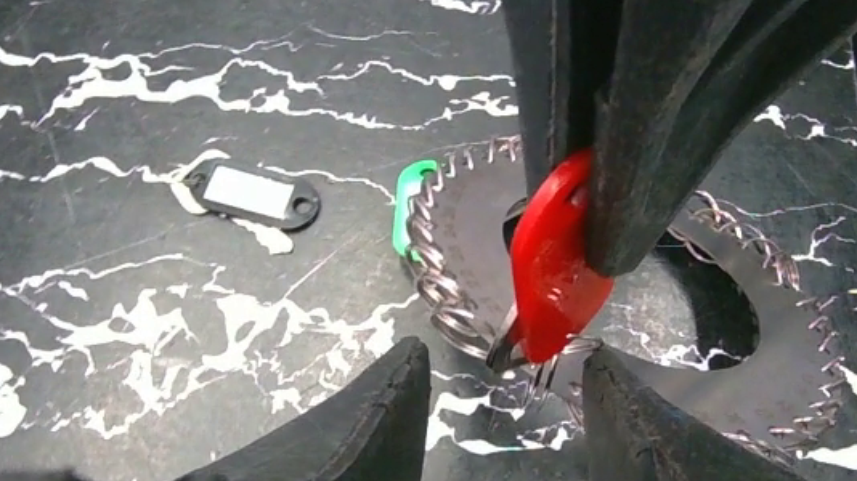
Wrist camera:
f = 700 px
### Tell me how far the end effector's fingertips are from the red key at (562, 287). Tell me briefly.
The gap from the gripper tips to the red key at (562, 287) is around 45mm.

